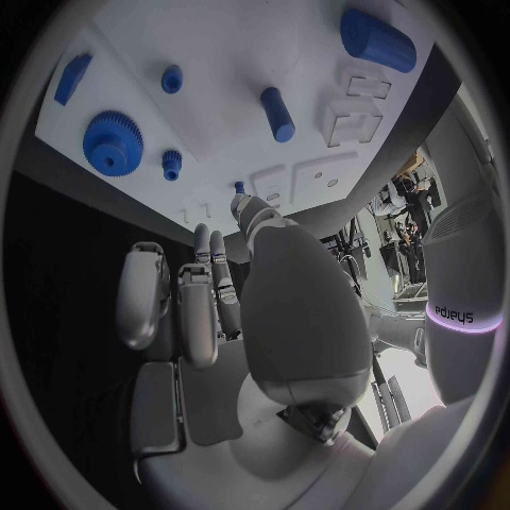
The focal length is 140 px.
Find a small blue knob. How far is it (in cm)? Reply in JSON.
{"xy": [170, 162], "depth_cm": 11.8}
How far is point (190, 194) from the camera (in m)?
0.191
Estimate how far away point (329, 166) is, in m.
0.186
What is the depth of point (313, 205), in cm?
31.7
